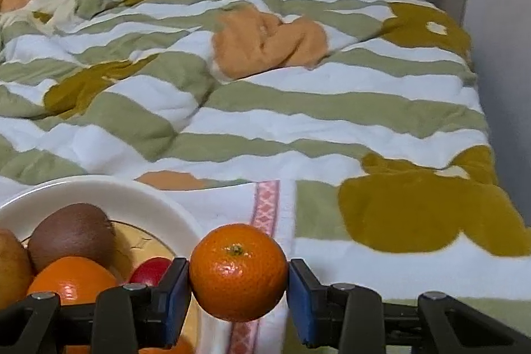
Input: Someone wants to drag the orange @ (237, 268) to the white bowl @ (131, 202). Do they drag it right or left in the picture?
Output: left
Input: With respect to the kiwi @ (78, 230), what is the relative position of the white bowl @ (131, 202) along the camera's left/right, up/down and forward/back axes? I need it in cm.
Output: 2.4 to the right, 1.4 up and 3.9 forward
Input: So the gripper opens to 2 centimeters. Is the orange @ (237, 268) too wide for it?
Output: Yes
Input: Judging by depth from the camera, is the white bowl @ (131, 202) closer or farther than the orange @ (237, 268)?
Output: farther
